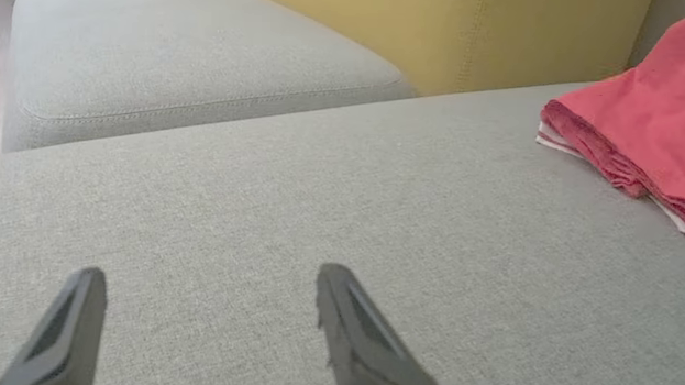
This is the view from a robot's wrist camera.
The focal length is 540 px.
closest to cam between pixel (122,334) and pixel (401,90)? pixel (122,334)
Now determine: pixel (401,224) or pixel (196,332), which is farther from the camera? pixel (401,224)
Which is farther from the spot the photo was taken from, pixel (409,238) or pixel (442,345)? pixel (409,238)
Estimate the true distance between pixel (409,238) and pixel (442,345). Round it. 8 cm
200 cm: is pixel (361,40) farther than that from the camera? no
how far between pixel (122,334) and pixel (401,90)
Round it. 63 cm
